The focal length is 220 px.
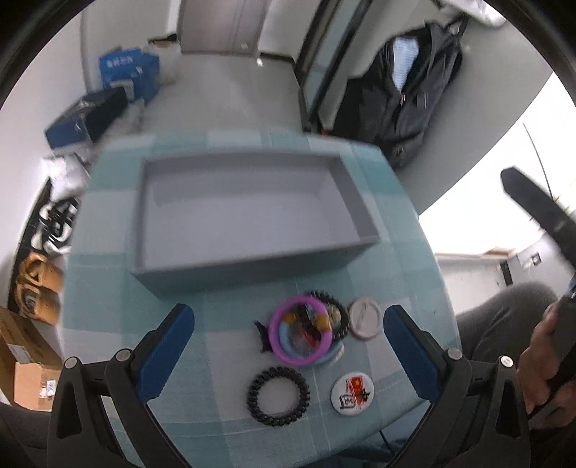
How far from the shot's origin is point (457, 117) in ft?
1.023

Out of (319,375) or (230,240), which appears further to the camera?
(230,240)

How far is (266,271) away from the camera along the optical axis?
159mm

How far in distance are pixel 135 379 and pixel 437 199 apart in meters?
0.551

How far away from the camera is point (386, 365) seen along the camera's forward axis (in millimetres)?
182

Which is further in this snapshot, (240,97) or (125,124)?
(240,97)

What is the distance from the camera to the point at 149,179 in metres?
0.158

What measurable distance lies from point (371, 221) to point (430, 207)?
381 millimetres

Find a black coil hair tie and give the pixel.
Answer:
(278, 396)

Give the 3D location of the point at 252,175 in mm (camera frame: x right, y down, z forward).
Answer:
(-33, -66, 200)

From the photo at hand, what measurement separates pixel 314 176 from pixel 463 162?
36.4 cm

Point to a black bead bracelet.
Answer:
(332,306)

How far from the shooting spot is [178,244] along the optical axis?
0.180 meters

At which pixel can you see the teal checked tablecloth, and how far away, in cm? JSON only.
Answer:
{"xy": [104, 274], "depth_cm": 14.6}

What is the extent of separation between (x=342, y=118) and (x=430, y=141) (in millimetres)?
247

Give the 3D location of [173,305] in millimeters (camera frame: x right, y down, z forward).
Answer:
(-92, 48, 158)

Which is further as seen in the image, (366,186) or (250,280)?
(366,186)

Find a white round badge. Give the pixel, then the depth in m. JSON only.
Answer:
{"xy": [365, 319], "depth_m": 0.200}

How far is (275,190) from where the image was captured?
9.03 inches

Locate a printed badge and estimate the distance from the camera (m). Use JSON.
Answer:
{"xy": [352, 393], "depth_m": 0.159}

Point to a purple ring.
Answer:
(300,335)

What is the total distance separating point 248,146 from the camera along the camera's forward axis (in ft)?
0.859

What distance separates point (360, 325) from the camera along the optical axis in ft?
0.640
